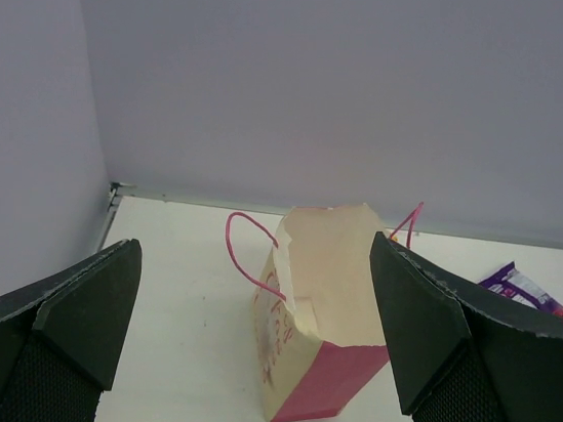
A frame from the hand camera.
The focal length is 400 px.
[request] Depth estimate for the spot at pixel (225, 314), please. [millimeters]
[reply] about 703 mm
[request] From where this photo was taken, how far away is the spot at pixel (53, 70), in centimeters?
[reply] about 55.1 cm
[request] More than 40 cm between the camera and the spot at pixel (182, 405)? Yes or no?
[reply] yes
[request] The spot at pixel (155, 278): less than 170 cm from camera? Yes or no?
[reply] yes
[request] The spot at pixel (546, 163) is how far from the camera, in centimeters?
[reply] about 81.6 cm
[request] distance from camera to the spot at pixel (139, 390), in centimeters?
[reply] about 59.7 cm
